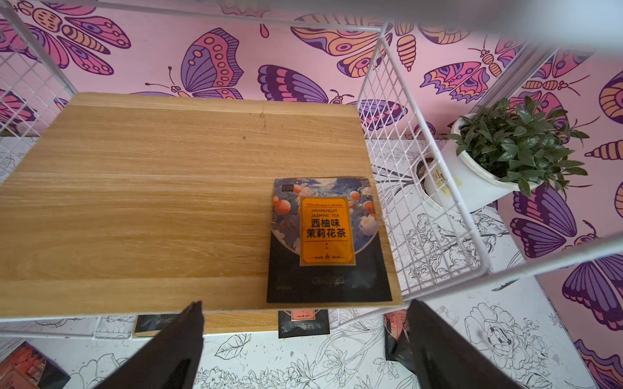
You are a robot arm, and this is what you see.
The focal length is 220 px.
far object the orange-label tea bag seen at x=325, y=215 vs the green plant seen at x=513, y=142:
the green plant
